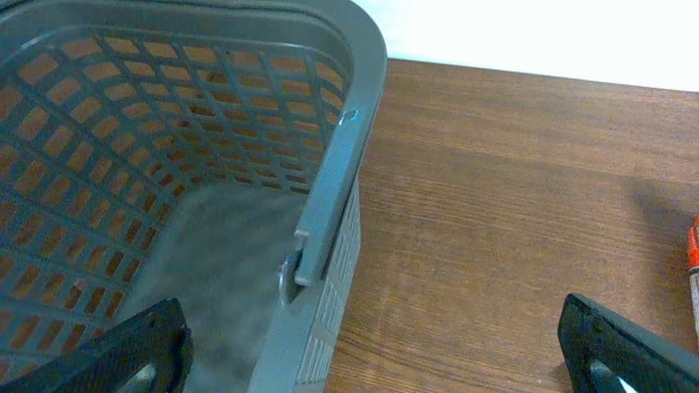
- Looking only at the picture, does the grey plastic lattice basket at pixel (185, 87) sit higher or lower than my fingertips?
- higher
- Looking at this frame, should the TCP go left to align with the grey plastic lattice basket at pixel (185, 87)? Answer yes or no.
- yes
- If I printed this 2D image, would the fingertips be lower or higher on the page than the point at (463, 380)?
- higher
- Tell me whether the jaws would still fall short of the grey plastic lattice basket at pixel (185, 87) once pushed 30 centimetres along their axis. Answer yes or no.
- no
